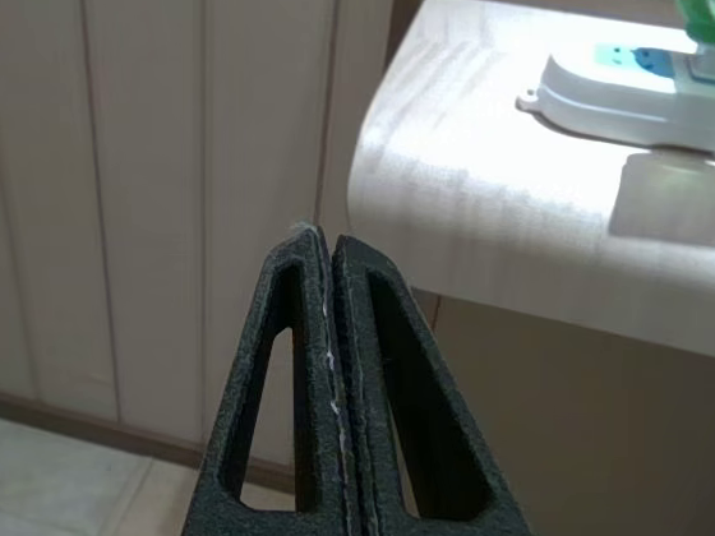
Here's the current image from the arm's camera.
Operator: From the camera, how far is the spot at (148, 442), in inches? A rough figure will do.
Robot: 43in
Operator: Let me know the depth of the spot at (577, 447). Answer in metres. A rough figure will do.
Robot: 0.91m
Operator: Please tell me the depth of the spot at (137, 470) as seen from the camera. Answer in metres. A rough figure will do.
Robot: 1.08m
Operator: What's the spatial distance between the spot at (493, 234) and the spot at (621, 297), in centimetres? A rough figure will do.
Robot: 6cm
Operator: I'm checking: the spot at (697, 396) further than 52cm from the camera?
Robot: Yes
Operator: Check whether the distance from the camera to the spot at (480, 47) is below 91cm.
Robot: Yes
